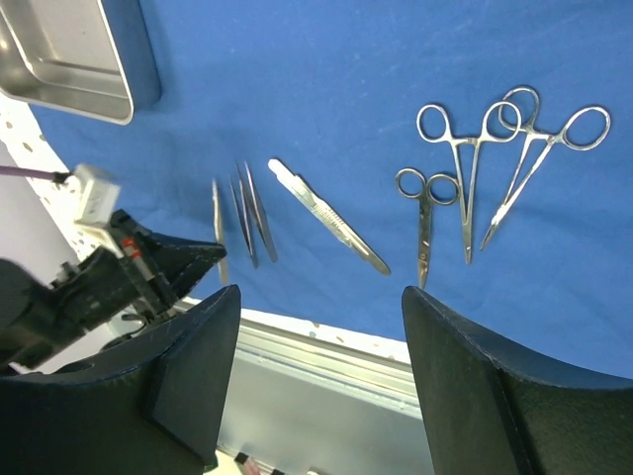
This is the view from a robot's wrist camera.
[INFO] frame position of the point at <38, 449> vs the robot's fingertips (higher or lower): lower
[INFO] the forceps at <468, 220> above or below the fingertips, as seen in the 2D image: above
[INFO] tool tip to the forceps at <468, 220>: 204 mm
